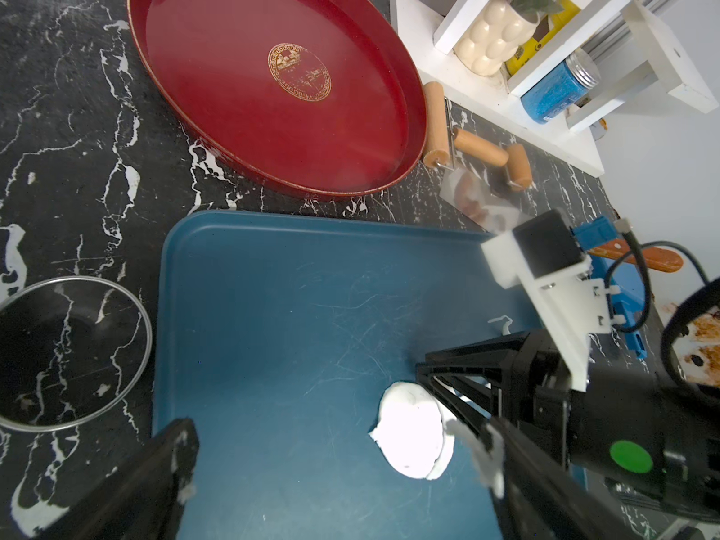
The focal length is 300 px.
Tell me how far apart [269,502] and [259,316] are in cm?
10.9

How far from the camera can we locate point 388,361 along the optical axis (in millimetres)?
256

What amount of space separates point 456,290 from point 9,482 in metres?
0.336

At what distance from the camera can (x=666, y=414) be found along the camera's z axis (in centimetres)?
16.7

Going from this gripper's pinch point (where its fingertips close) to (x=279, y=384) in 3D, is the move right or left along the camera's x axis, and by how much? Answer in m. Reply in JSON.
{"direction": "left", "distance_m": 0.051}

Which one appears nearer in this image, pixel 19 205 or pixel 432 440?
pixel 19 205

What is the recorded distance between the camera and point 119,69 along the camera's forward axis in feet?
0.730

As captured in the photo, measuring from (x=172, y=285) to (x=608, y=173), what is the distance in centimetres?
78.2

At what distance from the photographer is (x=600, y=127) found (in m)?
0.641

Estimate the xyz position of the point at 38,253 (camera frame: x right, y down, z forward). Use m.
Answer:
(-0.193, -0.009, 0.169)

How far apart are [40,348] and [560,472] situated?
0.791 ft

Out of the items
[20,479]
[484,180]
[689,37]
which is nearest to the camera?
[20,479]

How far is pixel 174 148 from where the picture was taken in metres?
0.227

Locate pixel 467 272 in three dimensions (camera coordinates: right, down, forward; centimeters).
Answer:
(11.6, 0.2, 33.8)

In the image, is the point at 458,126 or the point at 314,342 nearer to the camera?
the point at 314,342

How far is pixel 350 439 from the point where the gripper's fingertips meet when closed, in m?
0.143

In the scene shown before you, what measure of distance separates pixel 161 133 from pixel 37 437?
0.648 ft

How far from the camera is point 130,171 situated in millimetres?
206

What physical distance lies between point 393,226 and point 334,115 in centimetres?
13.0

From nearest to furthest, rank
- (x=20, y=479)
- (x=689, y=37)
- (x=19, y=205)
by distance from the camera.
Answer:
1. (x=20, y=479)
2. (x=19, y=205)
3. (x=689, y=37)

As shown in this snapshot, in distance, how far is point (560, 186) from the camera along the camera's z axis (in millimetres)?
519

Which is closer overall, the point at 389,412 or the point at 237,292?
the point at 237,292

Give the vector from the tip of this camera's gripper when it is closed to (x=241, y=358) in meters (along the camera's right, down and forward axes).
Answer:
(-0.076, 0.008, 0.107)

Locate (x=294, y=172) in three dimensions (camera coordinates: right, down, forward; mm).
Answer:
(-61, -83, 270)

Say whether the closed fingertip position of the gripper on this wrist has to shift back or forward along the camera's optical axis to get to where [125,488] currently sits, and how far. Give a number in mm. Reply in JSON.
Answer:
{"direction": "back", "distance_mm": 34}

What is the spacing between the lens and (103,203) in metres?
0.192

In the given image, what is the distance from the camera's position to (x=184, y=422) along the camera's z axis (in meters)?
0.085
